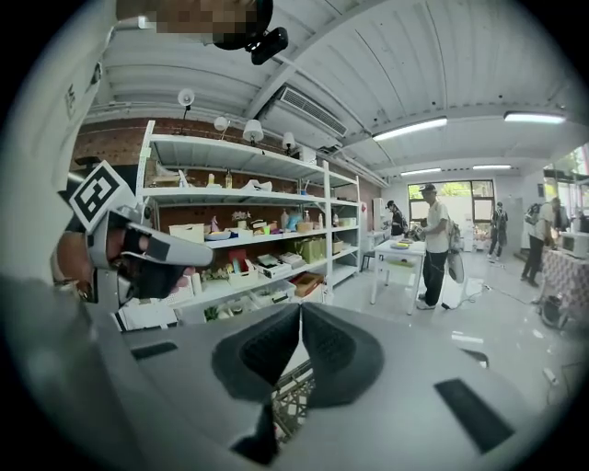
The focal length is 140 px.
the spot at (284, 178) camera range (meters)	2.1
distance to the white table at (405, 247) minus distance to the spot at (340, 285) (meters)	-0.9
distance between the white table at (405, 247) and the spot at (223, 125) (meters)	2.4
